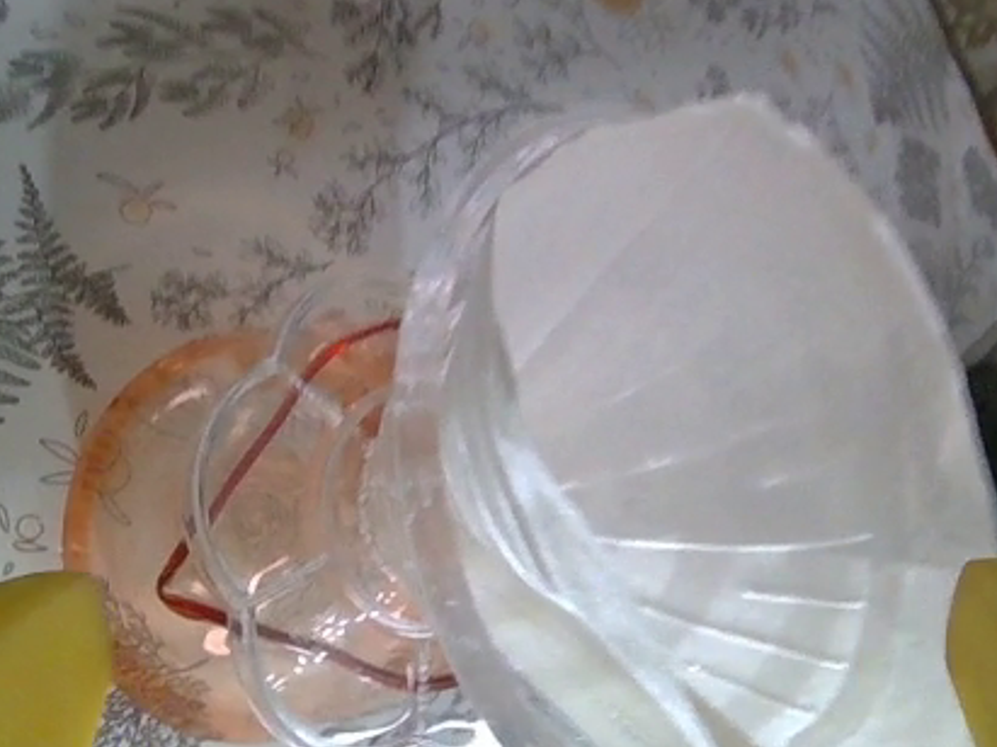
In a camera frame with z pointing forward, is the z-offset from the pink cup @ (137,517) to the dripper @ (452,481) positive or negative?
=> Negative.
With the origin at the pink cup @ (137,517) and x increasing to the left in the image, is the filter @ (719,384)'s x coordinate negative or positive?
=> Negative.
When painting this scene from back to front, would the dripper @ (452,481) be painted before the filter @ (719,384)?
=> No.
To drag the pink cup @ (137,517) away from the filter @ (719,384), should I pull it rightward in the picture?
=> No.
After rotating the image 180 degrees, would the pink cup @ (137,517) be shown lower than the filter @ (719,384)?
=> No.
